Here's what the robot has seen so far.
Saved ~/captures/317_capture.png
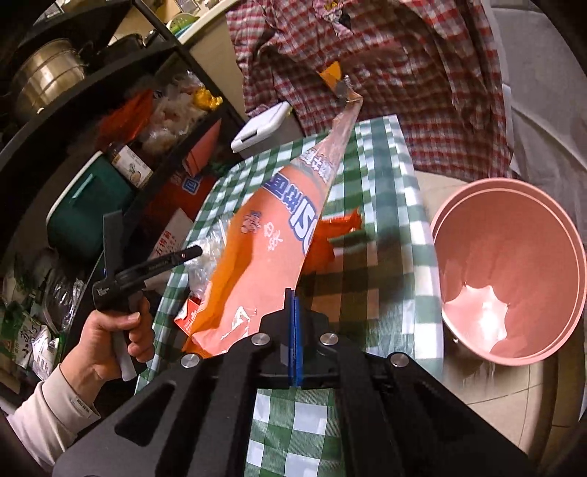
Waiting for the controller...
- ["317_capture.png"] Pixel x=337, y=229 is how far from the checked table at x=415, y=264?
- 87 mm
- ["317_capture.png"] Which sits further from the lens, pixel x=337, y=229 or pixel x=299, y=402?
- Pixel x=337, y=229
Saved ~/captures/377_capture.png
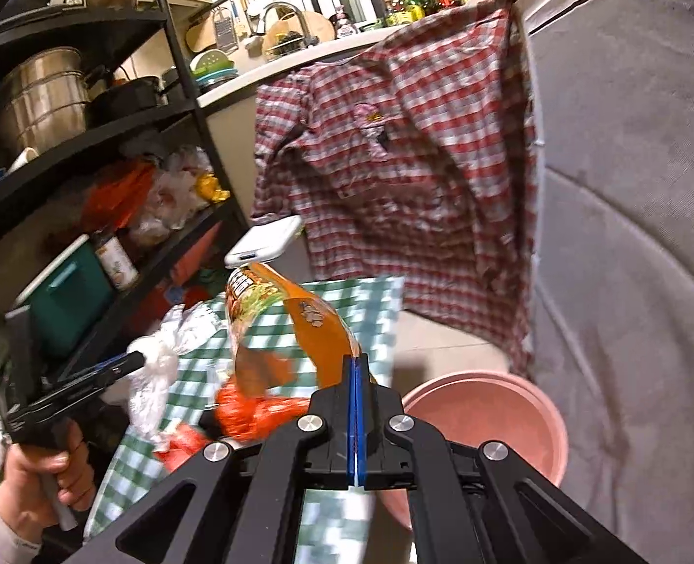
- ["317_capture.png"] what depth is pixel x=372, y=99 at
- 579 mm
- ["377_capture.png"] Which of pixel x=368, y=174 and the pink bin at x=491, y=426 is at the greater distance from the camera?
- Pixel x=368, y=174
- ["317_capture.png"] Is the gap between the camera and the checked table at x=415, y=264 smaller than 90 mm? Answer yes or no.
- No
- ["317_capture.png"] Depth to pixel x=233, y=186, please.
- 522 mm
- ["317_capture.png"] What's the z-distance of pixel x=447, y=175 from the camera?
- 580 mm
